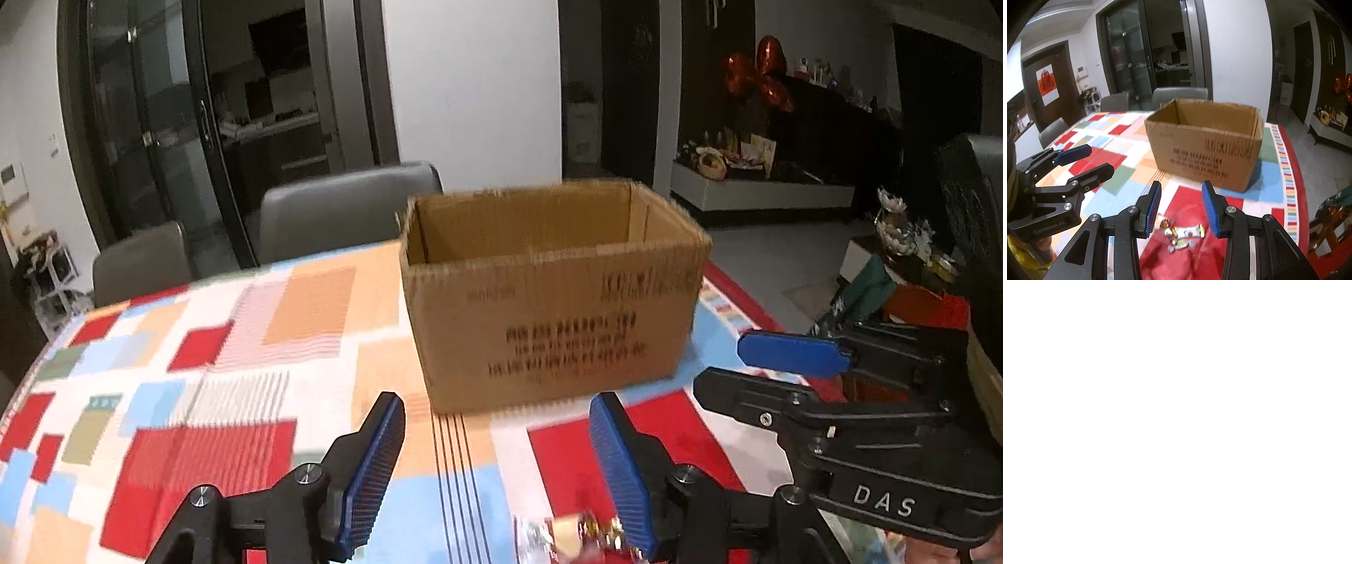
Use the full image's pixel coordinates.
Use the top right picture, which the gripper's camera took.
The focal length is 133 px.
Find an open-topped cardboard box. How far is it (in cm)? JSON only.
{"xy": [1205, 151], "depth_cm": 24.0}
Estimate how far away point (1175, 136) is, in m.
0.251
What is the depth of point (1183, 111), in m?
0.378
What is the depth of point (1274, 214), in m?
0.210
